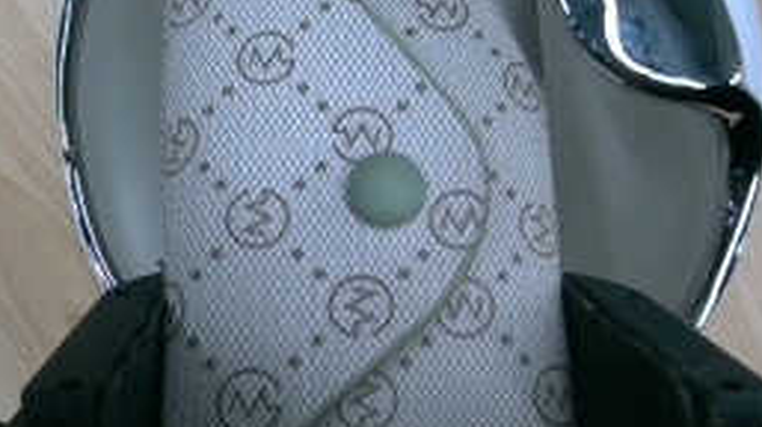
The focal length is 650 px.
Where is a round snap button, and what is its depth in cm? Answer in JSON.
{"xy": [386, 191], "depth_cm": 8.5}
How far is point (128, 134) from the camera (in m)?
0.134
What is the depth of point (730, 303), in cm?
23.0
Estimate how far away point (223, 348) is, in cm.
8.4
